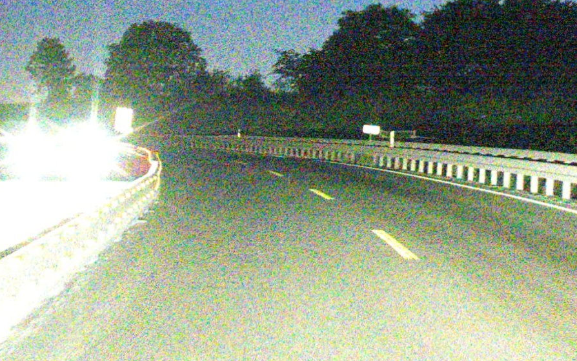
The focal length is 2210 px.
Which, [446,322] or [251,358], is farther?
[446,322]

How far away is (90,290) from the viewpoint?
19122 mm

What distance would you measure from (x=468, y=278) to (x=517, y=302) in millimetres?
2363

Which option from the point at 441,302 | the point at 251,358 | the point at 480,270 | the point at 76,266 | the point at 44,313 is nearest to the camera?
the point at 251,358

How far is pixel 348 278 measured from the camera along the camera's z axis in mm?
20364

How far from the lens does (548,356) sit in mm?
14131

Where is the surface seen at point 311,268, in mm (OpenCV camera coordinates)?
(226, 858, 21694)

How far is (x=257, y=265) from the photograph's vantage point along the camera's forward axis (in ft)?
72.4

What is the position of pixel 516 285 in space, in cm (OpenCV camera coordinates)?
(206, 94, 2000)

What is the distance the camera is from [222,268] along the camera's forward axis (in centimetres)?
2182

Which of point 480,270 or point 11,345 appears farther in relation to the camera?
point 480,270

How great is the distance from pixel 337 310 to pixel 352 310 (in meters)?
0.13

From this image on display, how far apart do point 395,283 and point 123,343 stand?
5.73 metres

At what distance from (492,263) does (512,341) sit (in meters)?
7.98

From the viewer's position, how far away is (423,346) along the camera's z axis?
1464 centimetres

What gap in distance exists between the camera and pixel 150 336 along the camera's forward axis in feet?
49.8

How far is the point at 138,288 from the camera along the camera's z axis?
1912 cm

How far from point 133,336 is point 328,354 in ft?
5.21

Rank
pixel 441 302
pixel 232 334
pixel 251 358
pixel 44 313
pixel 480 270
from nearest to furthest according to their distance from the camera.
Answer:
1. pixel 251 358
2. pixel 232 334
3. pixel 44 313
4. pixel 441 302
5. pixel 480 270

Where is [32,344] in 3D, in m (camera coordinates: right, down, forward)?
(-1.69, 1.08, 14.67)

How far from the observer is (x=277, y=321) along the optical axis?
16299 mm

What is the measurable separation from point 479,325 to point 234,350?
8.28 feet

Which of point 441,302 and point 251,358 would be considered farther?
point 441,302
